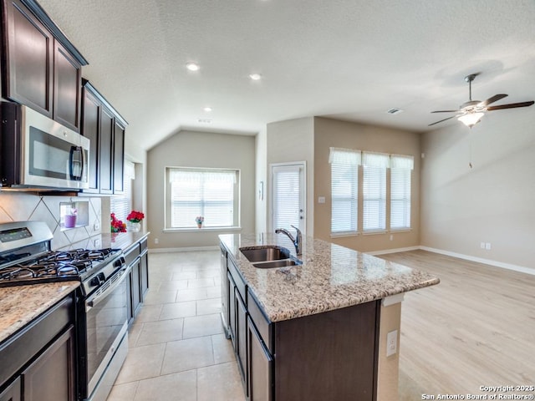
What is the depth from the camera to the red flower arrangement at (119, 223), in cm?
331.6
